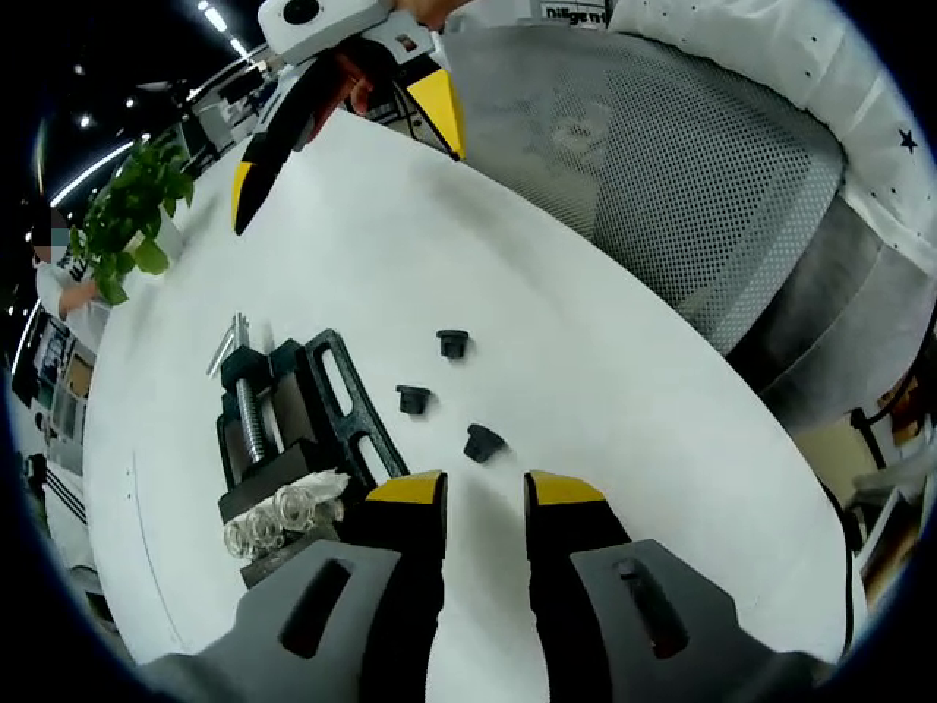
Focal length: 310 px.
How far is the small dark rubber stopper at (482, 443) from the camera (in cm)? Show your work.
True span: about 1.8 cm
Edges: (474, 461), (490, 429)
Span in the image = sqrt((490 - 474)^2 + (461 - 429)^2) = 36 px
Distance from the camera = focal length * true span / span in the image = 310 * 1.8 / 36 = 15.5 cm
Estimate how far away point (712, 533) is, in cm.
10.4
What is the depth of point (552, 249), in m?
0.21
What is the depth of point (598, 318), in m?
0.18
